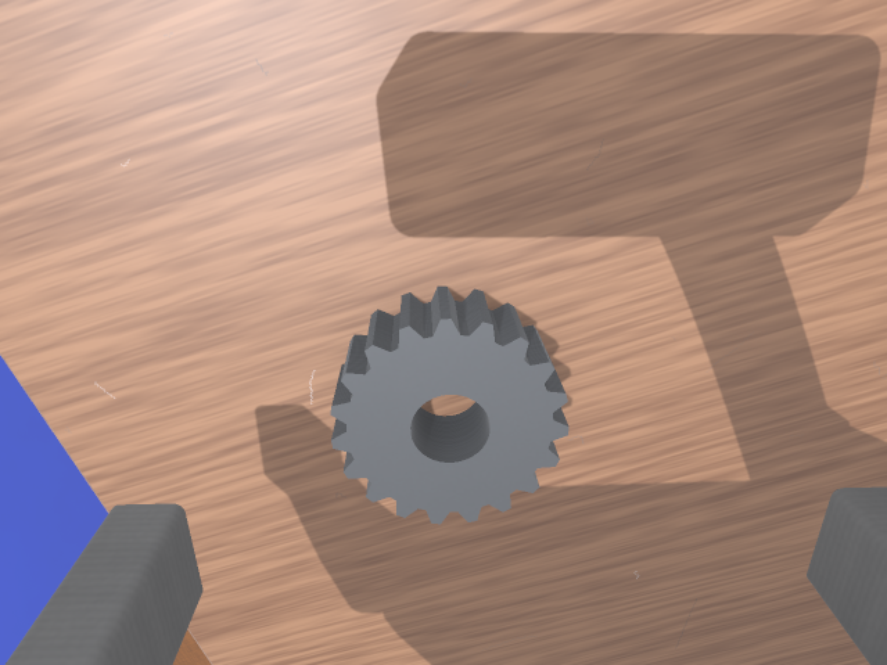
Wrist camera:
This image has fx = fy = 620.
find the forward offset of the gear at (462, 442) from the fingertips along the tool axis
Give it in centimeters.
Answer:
About 2.9 centimeters along the axis.
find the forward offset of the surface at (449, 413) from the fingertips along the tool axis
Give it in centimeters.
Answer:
About 3.9 centimeters along the axis.
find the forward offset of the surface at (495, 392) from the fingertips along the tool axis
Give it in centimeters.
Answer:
About 2.4 centimeters along the axis.
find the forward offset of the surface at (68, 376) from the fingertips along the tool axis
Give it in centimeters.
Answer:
About 3.8 centimeters along the axis.
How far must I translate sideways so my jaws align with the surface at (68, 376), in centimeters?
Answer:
7.8 centimeters to the left, more or less.
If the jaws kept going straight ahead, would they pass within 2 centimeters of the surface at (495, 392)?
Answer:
yes
